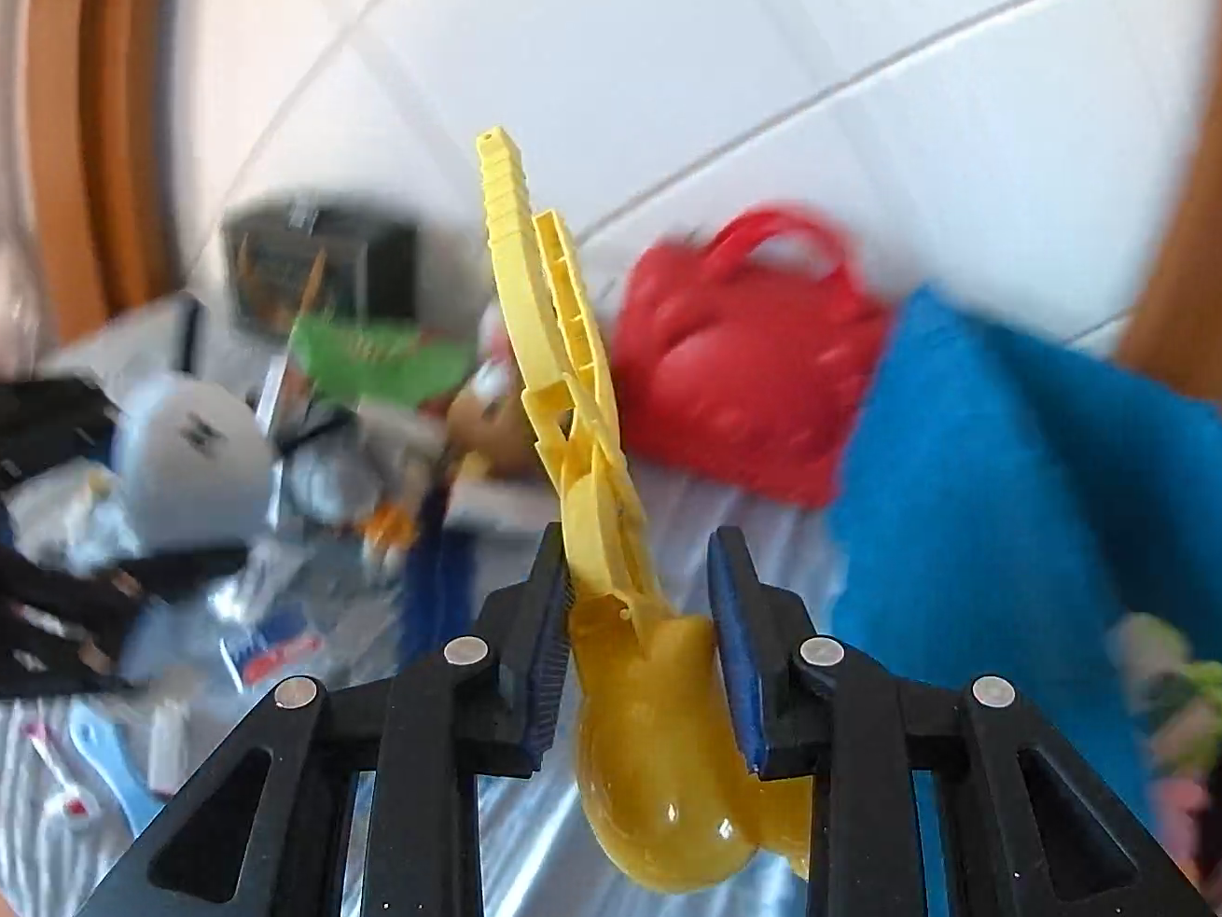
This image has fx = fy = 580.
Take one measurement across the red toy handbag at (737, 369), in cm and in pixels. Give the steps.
True span ≈ 29.3 cm
Endpoints: (701, 476), (794, 204)
Span in pixels = √((794 − 701)² + (476 − 204)²) = 287 px
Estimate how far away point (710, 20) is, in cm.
50.0
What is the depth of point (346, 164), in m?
0.637
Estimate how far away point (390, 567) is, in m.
0.440
